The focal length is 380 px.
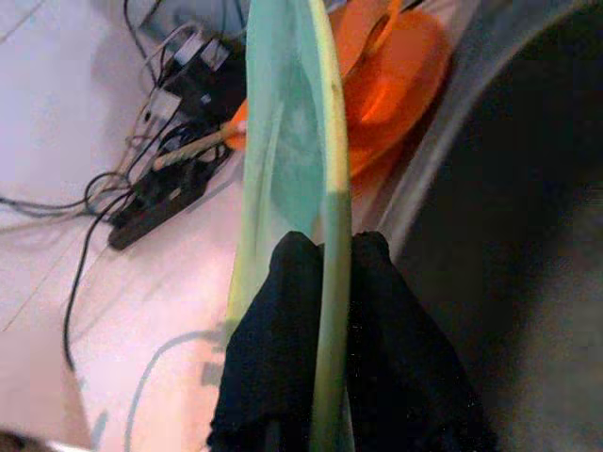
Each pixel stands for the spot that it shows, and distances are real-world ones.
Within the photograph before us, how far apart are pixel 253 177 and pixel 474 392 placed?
166 millimetres

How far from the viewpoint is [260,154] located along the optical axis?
0.650ft

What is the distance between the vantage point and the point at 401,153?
0.900 ft

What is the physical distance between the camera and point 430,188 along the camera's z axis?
0.790 feet

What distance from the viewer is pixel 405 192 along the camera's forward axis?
246 mm

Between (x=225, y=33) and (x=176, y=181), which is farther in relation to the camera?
(x=225, y=33)

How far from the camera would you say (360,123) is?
0.33 m

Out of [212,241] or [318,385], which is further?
[212,241]

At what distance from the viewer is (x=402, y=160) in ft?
0.89

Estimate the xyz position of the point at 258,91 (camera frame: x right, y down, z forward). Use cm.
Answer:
(-2.1, -6.6, 18.9)

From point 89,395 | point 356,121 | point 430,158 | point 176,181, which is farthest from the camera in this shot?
point 176,181

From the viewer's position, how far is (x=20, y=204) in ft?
2.14

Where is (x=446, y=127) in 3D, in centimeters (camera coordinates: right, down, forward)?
(10.0, -6.5, 25.6)

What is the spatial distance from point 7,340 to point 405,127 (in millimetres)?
761

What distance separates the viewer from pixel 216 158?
0.54 metres

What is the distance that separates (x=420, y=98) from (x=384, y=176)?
0.06 metres

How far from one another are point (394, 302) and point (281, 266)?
0.078 feet

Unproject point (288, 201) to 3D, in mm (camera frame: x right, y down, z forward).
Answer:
(-6, -10, 179)

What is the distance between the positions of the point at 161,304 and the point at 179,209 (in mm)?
177

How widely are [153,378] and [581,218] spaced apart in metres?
0.39

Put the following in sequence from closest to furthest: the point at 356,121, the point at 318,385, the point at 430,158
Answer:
the point at 318,385 → the point at 430,158 → the point at 356,121

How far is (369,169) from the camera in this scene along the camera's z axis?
0.937ft

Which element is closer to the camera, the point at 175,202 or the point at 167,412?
the point at 167,412
